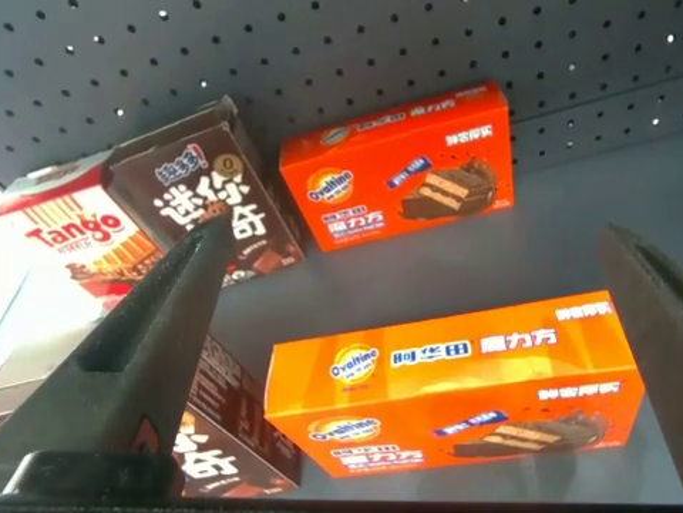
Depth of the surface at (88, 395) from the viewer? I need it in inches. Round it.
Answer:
3
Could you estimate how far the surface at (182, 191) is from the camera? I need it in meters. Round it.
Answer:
0.37
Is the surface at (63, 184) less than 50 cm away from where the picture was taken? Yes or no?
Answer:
yes
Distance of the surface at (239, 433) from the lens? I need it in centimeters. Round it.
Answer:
24
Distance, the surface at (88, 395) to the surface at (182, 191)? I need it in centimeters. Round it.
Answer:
31
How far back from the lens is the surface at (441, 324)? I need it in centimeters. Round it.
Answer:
22
